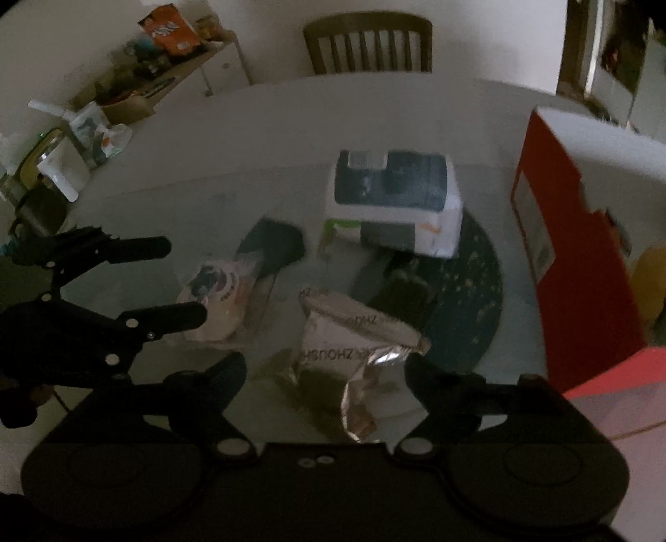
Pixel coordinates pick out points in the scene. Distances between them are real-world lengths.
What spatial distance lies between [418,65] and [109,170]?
1.03 m

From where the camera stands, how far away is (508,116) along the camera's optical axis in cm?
35.2

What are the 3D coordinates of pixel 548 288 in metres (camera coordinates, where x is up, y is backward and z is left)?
(-0.003, -0.194, -0.168)

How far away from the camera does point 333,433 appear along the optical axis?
19.4 cm

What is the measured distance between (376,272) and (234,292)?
0.373 feet

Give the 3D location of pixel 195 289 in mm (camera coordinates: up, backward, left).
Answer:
(-4, -215, 98)

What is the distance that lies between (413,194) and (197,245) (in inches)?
8.80

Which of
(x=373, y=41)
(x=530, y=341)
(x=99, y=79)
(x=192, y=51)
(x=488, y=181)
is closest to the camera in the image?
(x=530, y=341)

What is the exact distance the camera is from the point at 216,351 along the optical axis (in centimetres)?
24.1

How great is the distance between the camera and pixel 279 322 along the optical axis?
0.24 metres

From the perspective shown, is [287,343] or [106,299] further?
[106,299]

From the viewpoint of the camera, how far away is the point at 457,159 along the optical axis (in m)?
0.31

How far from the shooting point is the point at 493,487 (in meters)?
0.04

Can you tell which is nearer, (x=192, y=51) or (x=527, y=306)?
(x=527, y=306)

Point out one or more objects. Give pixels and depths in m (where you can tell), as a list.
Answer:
- crumpled silver foil bag (354, 341)
- wooden chair (368, 23): 0.783 m
- clear snack bag (220, 296)
- sideboard (226, 68): 0.870 m

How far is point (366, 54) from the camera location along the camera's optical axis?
89.6cm

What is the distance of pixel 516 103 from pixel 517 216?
0.931 ft

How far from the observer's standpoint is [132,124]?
0.60m
